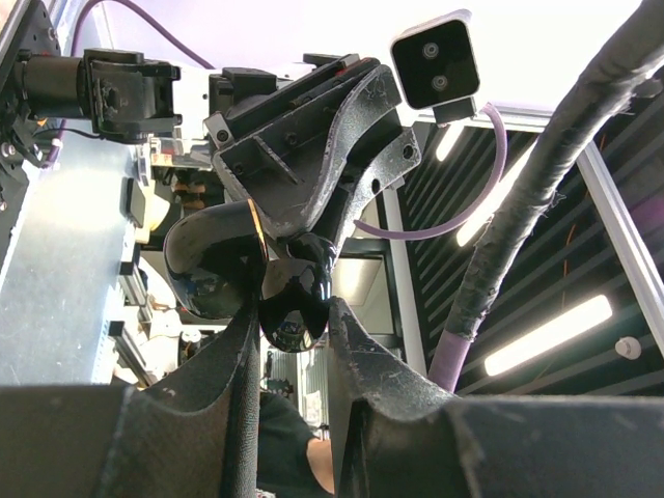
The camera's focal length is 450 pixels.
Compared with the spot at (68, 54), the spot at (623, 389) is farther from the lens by 182 cm.
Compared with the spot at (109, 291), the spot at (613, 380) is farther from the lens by 165 cm.
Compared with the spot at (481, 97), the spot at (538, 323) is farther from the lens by 268 cm.
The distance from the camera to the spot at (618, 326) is 238 cm.
